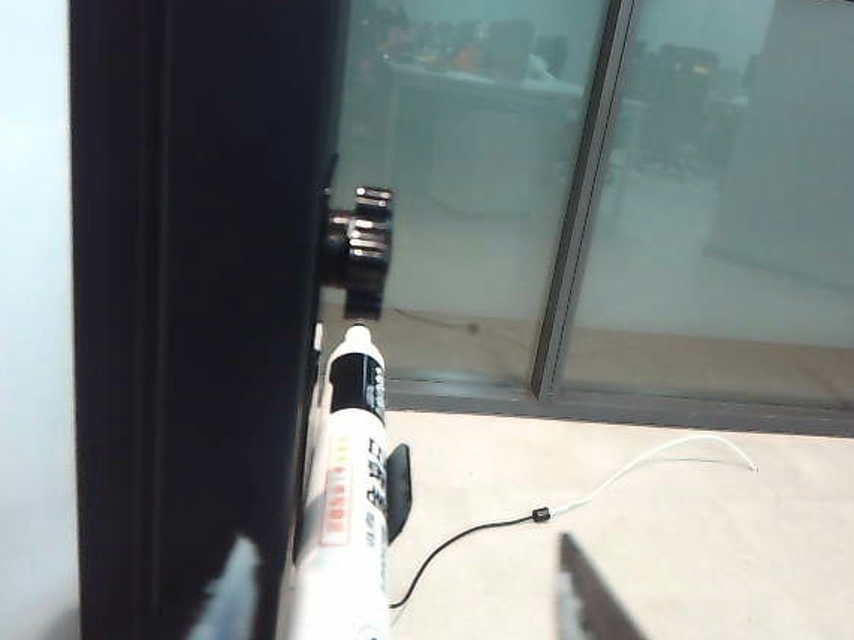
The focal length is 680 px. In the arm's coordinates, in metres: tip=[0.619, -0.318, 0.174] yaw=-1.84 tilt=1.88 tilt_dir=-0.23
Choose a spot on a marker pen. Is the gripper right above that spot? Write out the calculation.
Marker pen: at (349, 507)
Spot straight below the gripper: (395, 613)
Gap right in the image ~ -0.011 m
Gap up in the image ~ 0.020 m
Image right, in the arm's axes = (cos(yaw), sin(yaw)) = (cos(-1.84), sin(-1.84)) = (-0.266, -0.964)
Image up, in the arm's axes = (-sin(yaw), cos(yaw)) = (0.964, -0.266)
Move = gap right * image right + gap up * image up = -0.011 * (-0.266, -0.964) + 0.020 * (0.964, -0.266) = (0.022, 0.005) m
New position = tip + move = (0.619, -0.318) + (0.022, 0.005) = (0.641, -0.313) m
Length of the move = sqrt(0.022**2 + 0.005**2) = 0.023 m
Lined up (within 0.02 m)? 0.023 >= 0.02, so no
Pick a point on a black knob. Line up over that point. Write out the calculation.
Black knob: at (358, 242)
Spot straight below the gripper: (395, 613)
Gap right in the image ~ -0.014 m
Gap up in the image ~ 0.018 m
Image right, in the arm's axes = (cos(yaw), sin(yaw)) = (cos(-1.84), sin(-1.84)) = (-0.266, -0.964)
Image up, in the arm's axes = (-sin(yaw), cos(yaw)) = (0.964, -0.266)
Move = gap right * image right + gap up * image up = -0.014 * (-0.266, -0.964) + 0.018 * (0.964, -0.266) = (0.021, 0.009) m
New position = tip + move = (0.619, -0.318) + (0.021, 0.009) = (0.640, -0.309) m
Length of the move = sqrt(0.021**2 + 0.009**2) = 0.023 m
Lined up before moving (within 0.02 m)? 0.023 >= 0.02, so no
